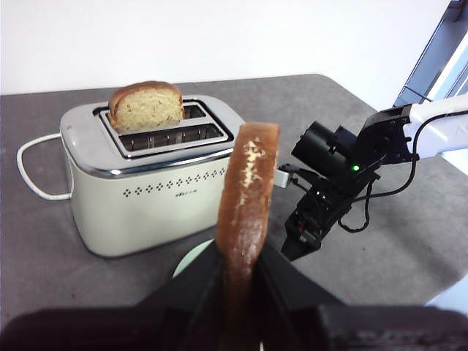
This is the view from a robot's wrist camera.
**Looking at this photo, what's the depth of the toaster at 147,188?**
40.9 centimeters, roughly.

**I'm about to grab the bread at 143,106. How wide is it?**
Somewhere near 6.2 centimeters.

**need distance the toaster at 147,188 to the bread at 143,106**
12.0 centimeters or so.

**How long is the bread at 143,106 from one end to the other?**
It's 10.0 centimeters long.

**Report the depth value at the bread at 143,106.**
Maybe 45.4 centimeters.

